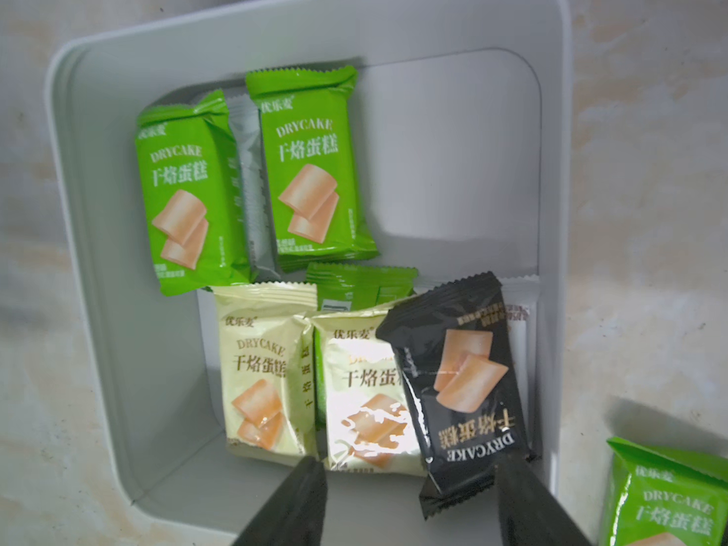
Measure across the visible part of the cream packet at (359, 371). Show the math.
Real size ≈ 6.8 cm
Opposite edges: (350, 312), (376, 473)
Apparent size = √((376 − 350)² + (473 − 312)²) = 163 px
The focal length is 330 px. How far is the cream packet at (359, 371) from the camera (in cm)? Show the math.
Depth = focal length × real size ÷ apparent size = 330 × 6.8 ÷ 163 = 13.8 cm
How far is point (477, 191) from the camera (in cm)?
15.2
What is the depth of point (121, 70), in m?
0.131
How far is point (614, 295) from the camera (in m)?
0.147
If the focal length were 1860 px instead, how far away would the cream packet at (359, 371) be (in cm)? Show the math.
Depth = focal length × real size ÷ apparent size = 1860 × 6.8 ÷ 163 = 77.6 cm
